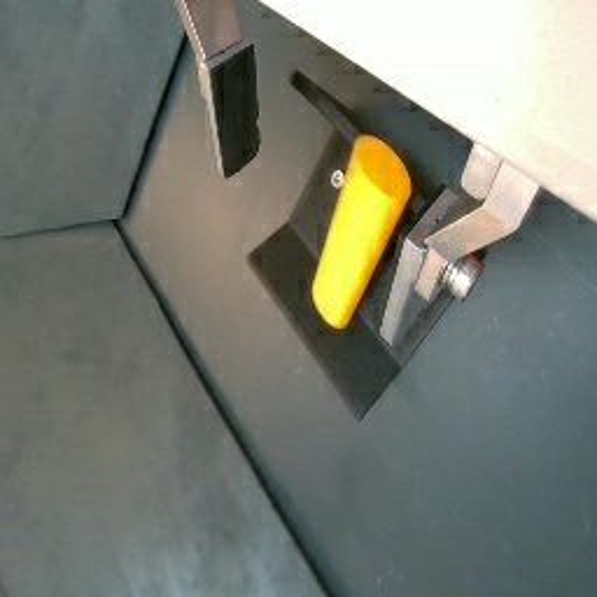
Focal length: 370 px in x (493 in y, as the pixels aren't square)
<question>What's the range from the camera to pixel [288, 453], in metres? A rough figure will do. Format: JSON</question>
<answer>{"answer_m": 0.31}</answer>
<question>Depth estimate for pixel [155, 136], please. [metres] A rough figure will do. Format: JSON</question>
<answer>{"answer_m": 0.37}</answer>
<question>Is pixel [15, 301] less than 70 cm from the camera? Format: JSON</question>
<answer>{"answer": true}</answer>
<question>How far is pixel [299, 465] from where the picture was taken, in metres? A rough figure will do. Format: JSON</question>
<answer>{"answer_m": 0.31}</answer>
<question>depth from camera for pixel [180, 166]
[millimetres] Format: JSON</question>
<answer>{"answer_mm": 354}</answer>
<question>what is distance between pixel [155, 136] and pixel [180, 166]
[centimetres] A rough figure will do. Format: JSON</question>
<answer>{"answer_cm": 5}</answer>
